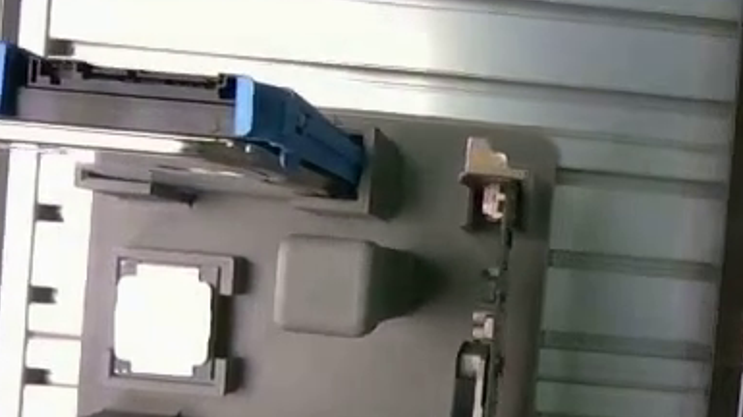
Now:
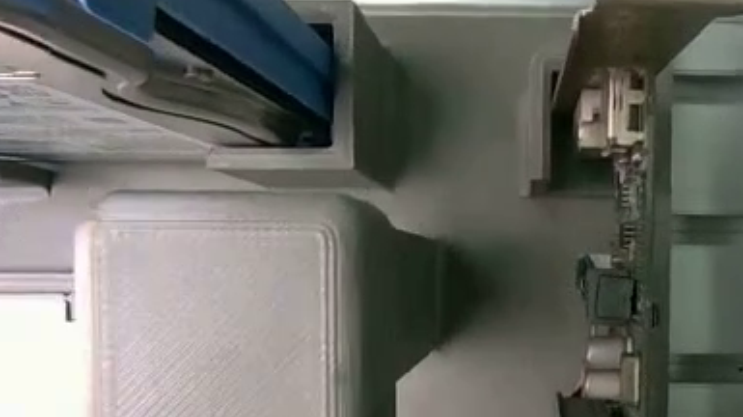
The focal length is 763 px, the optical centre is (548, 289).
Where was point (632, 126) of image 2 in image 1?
[498, 210]
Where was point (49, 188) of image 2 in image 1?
[191, 204]
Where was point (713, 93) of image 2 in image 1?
[579, 180]
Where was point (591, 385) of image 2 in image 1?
[475, 330]
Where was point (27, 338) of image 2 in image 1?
[176, 289]
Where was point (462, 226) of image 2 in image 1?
[426, 246]
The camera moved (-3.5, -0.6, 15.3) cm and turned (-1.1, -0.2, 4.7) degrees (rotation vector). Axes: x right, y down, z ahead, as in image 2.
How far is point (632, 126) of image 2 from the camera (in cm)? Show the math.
Match in image 1: (498, 210)
Lens distortion: small
Without the rotation = (498, 210) rotated by (1.1, 0.2, -4.7) degrees = (494, 199)
Disparity in x = 494 - 632 = -138 px
Pixels from centre = 494 - 548 = -54 px
Depth = (focal length * move right - pixels from centre * move ahead) / disparity = (763 * (-3.5) - (-54) * 15.3) / (-138) = (-2670.5 - (-826.2)) / (-138) = -1844.3 / (-138) = 13.4 cm
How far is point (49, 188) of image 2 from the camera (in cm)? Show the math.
Match in image 1: (191, 204)
Lens distortion: small
Without the rotation = (191, 204) rotated by (1.1, 0.2, -4.7) degrees = (187, 219)
Disparity in x = 187 - 49 = 138 px
Pixels from centre = 187 - 548 = -361 px
Depth = (focal length * move right - pixels from centre * move ahead) / disparity = (763 * (-3.5) - (-361) * 15.3) / 138 = (-2670.5 - (-5523.3)) / 138 = 2852.8 / 138 = 20.7 cm
